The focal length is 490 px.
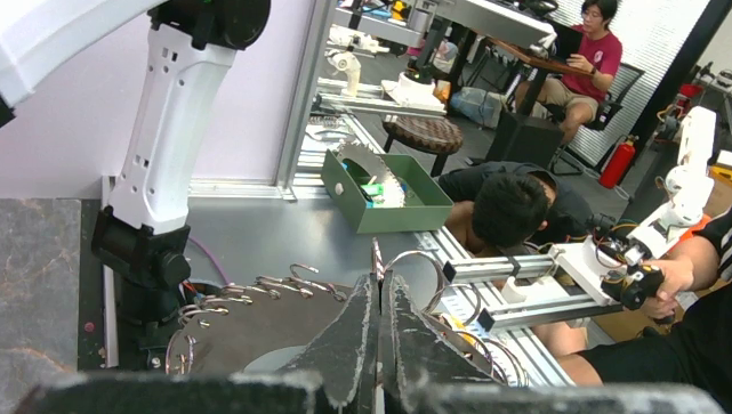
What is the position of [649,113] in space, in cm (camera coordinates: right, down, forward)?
(230.3, -76.2, 390.7)

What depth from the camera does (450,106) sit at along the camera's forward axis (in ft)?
14.078

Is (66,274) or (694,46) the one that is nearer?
(66,274)

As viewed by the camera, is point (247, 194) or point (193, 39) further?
point (247, 194)

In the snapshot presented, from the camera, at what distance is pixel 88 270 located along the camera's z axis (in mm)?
637

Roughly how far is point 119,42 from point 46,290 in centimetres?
34.0

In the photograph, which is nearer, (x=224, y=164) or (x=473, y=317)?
(x=473, y=317)

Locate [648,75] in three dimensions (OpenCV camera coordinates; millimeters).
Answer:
(2275, -1060, 3881)

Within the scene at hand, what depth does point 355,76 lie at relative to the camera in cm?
139.4

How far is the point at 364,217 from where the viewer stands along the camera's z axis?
0.852 meters

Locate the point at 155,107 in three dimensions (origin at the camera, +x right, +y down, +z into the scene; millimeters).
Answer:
(-191, -90, 458)

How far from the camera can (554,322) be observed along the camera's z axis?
0.808m

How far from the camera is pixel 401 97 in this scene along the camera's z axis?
1494 mm

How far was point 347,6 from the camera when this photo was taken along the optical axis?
909 millimetres

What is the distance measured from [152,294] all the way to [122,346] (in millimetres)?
65

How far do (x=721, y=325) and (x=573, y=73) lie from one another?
2.761 metres

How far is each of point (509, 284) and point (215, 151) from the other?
557 mm

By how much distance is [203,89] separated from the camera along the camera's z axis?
1.524 feet

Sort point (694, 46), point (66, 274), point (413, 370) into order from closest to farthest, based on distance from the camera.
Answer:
point (413, 370) < point (66, 274) < point (694, 46)

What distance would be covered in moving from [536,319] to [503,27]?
1.770 feet

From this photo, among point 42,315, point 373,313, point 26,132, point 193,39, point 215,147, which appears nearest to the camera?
point 373,313

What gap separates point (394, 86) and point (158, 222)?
1134 millimetres

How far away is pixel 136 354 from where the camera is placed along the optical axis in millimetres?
540
